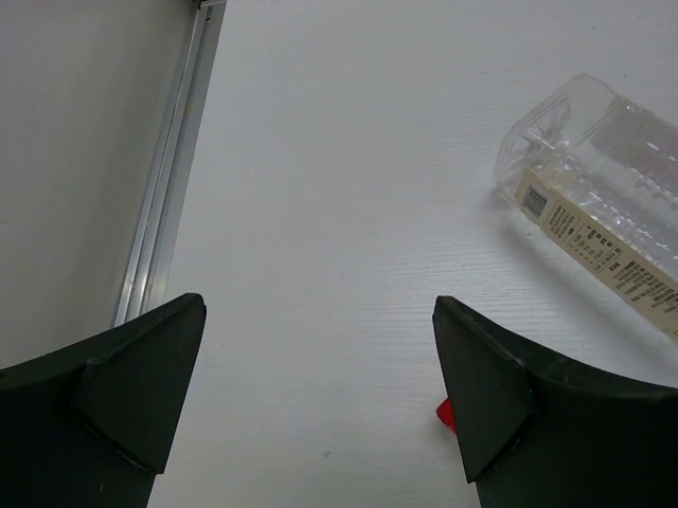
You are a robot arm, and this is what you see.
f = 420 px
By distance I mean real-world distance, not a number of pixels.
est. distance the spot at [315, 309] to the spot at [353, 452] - 107 millimeters
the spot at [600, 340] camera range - 275 millimeters
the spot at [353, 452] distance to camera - 286 millimeters
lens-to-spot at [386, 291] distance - 323 millimeters
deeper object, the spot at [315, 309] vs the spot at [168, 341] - The spot at [315, 309]
